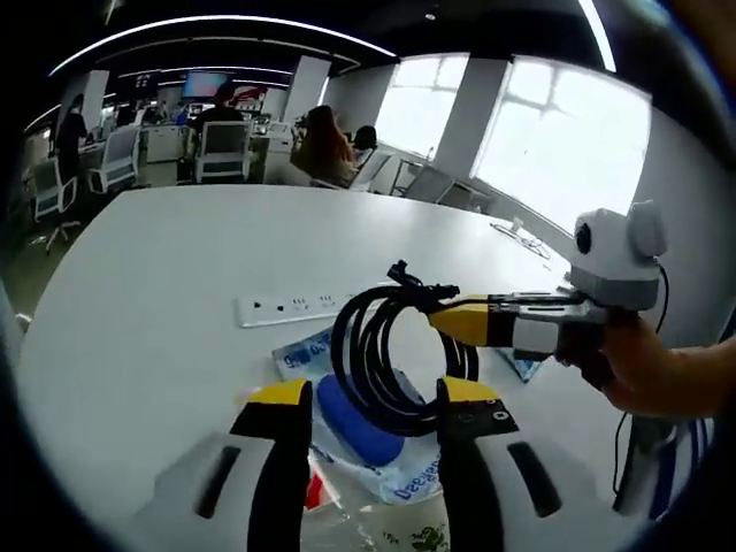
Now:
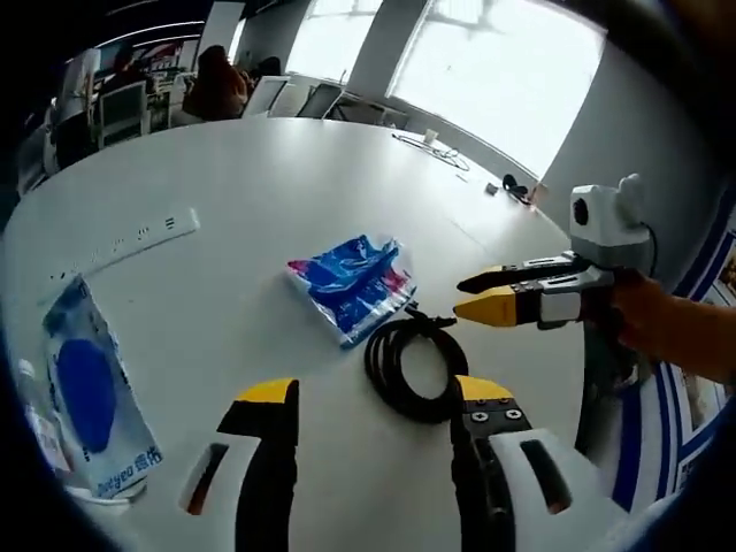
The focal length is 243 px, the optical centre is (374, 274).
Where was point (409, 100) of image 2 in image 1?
[491, 182]
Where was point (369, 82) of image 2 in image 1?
[455, 161]
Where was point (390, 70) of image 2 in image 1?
[473, 151]
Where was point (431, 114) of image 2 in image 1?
[512, 198]
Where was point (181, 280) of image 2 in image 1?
[429, 337]
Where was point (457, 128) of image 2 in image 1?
[537, 215]
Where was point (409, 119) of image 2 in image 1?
[492, 202]
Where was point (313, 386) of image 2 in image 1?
[518, 401]
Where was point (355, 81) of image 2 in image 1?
[442, 158]
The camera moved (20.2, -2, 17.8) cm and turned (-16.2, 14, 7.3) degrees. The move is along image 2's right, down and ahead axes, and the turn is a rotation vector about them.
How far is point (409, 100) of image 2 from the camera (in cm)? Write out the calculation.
In image 1: (491, 182)
Lens distortion: too large to triangulate
Depth by eye ≈ 200.1 cm
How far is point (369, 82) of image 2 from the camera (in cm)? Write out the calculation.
In image 1: (455, 161)
Lens distortion: too large to triangulate
Depth by eye ≈ 208.5 cm
